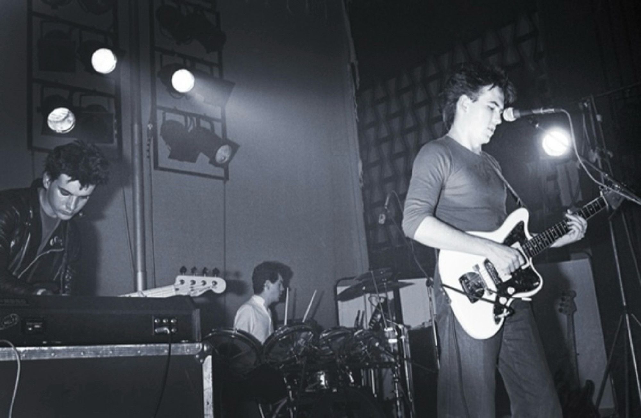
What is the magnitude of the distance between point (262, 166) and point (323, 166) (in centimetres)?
80

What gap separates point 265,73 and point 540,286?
4.52 meters

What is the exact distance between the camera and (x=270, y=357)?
3877 millimetres

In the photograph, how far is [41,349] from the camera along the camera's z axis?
2.04 meters

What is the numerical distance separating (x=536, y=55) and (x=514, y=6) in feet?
1.69

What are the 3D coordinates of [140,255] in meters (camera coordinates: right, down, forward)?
(-1.38, 0.36, 4.68)

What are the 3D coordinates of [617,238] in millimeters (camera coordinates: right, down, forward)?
(1933, 189, 3967)

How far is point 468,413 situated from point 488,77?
49.6 inches

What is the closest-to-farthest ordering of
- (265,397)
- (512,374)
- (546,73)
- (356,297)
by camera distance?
1. (512,374)
2. (265,397)
3. (546,73)
4. (356,297)

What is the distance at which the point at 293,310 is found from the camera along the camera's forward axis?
5801 millimetres

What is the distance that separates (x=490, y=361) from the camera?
2.04 m

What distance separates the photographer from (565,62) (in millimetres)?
4484

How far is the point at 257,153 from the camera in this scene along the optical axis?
5918mm

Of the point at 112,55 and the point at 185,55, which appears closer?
the point at 112,55

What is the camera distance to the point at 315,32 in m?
6.79

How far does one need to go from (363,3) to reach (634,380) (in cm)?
450

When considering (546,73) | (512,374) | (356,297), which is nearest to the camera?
(512,374)

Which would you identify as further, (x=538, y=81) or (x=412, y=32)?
(x=412, y=32)

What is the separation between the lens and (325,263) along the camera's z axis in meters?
6.20

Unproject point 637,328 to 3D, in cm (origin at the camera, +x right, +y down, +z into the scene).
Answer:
(199, 75, 381)

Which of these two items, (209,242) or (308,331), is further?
(209,242)

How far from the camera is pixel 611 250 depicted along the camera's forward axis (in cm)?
410

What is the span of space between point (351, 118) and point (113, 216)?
114 inches
